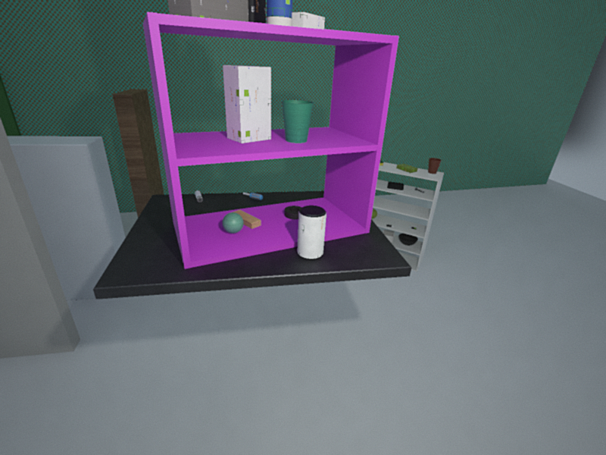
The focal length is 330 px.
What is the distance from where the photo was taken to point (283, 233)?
0.897 m

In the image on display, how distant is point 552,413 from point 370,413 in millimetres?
834

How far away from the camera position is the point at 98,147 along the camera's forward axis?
5.757 ft

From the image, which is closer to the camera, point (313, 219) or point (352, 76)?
point (313, 219)

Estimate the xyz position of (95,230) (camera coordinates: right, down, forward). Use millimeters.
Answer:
(-1170, 19, 1831)

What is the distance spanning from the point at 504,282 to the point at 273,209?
2103 millimetres

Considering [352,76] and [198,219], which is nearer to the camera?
[352,76]

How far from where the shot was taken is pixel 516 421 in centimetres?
143.2

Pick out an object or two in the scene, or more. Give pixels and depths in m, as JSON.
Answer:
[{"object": "box", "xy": [248, 102], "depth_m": 0.760}, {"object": "block", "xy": [249, 219], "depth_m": 0.926}]

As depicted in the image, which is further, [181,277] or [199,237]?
[199,237]

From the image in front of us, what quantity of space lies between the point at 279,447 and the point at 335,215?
97.0 cm

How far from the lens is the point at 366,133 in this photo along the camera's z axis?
87.2 centimetres

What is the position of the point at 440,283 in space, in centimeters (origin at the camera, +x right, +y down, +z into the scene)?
(98.0, 40.2, 232.0)

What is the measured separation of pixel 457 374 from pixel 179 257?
1.520 meters

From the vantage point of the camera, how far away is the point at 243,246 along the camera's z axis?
826 mm

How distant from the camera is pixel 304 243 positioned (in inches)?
31.21

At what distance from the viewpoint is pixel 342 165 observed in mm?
1004

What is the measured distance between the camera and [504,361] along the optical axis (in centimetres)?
172.5
